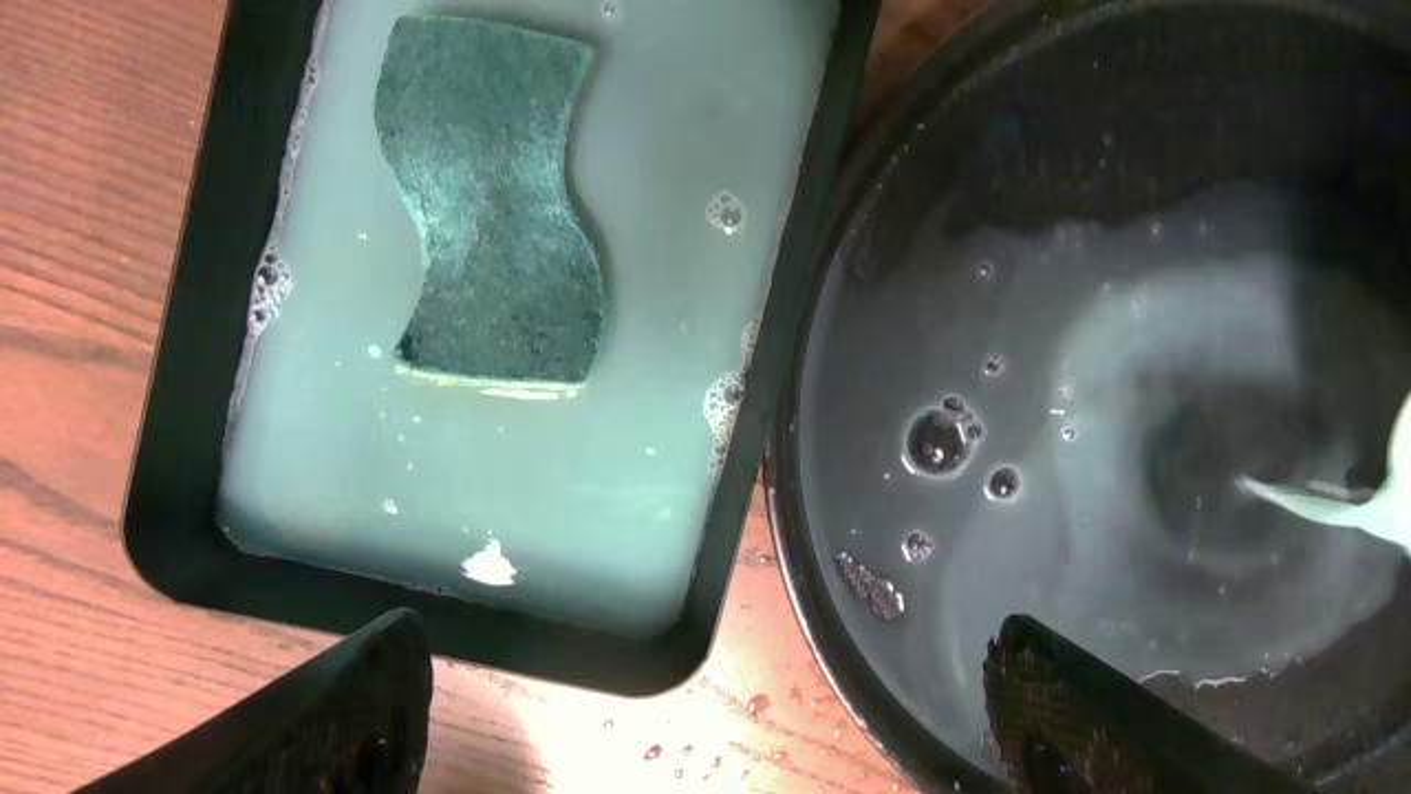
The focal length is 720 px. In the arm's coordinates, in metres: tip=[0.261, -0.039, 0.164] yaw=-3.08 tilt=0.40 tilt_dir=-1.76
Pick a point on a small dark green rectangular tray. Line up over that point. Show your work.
Small dark green rectangular tray: pixel (179, 444)
Spot straight below the gripper: (660, 458)
Offset right in the image ≈ -0.158 m
Offset up in the image ≈ 0.007 m
Image right, in the arm's axes = (cos(yaw), sin(yaw)) = (cos(-3.08), sin(-3.08)) = (-0.998, -0.062)
Image up, in the arm's axes = (-sin(yaw), cos(yaw)) = (0.062, -0.998)
Move = offset right × image right + offset up × image up = -0.158 × (-0.998, -0.062) + 0.007 × (0.062, -0.998) = (0.158, 0.003) m
Target = tip + move = (0.261, -0.039) + (0.158, 0.003) = (0.419, -0.036) m
Distance to move = √(0.158² + 0.003²) = 0.158 m
Lined up before the move (within 0.02 m)? 0.158 ≥ 0.02, so no
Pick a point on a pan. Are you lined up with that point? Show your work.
Pan: pixel (882, 444)
Spot straight below the gripper: (660, 458)
Offset right in the image ≈ 0.084 m
Offset up in the image ≈ 0.005 m
Image right, in the arm's axes = (cos(yaw), sin(yaw)) = (cos(-3.08), sin(-3.08)) = (-0.998, -0.062)
Image up, in the arm's axes = (-sin(yaw), cos(yaw)) = (0.062, -0.998)
Move = offset right × image right + offset up × image up = 0.084 × (-0.998, -0.062) + 0.005 × (0.062, -0.998) = (-0.084, -0.010) m
Target = tip + move = (0.261, -0.039) + (-0.084, -0.010) = (0.177, -0.049) m
Distance to move = √((-0.084)² + (-0.010)²) = 0.085 m
Lined up (within 0.02 m)? 0.085 ≥ 0.02, so no
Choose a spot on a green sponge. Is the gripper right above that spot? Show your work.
Green sponge: pixel (490, 201)
Spot straight below the gripper: (660, 458)
Offset right in the image ≈ -0.059 m
Offset up in the image ≈ 0.089 m
Image right, in the arm's axes = (cos(yaw), sin(yaw)) = (cos(-3.08), sin(-3.08)) = (-0.998, -0.062)
Image up, in the arm's axes = (-sin(yaw), cos(yaw)) = (0.062, -0.998)
Move = offset right × image right + offset up × image up = -0.059 × (-0.998, -0.062) + 0.089 × (0.062, -0.998) = (0.064, -0.085) m
Target = tip + move = (0.261, -0.039) + (0.064, -0.085) = (0.325, -0.124) m
Distance to move = √(0.064² + (-0.085)²) = 0.106 m
Lined up (within 0.02 m)? 0.106 ≥ 0.02, so no
